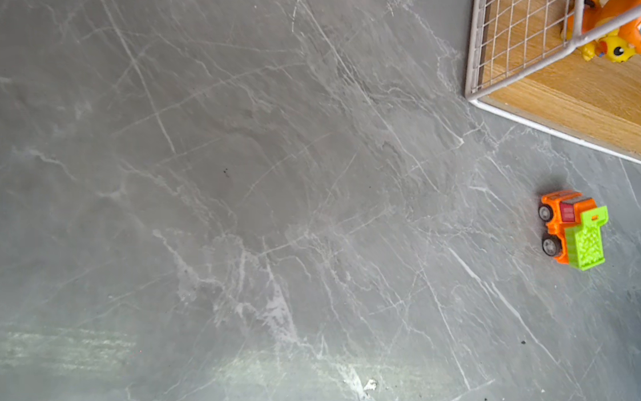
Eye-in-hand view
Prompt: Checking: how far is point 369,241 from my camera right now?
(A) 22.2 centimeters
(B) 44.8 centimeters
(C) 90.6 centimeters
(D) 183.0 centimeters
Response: (A)

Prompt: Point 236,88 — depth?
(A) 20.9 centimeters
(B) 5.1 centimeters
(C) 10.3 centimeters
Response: (A)

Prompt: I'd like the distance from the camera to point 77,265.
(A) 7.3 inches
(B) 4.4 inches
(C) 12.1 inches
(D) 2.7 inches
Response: (A)

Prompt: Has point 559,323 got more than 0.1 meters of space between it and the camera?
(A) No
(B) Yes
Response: (B)

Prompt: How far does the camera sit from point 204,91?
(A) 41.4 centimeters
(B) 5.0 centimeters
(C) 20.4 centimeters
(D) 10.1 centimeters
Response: (C)

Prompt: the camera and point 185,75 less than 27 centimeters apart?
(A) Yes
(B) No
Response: (A)

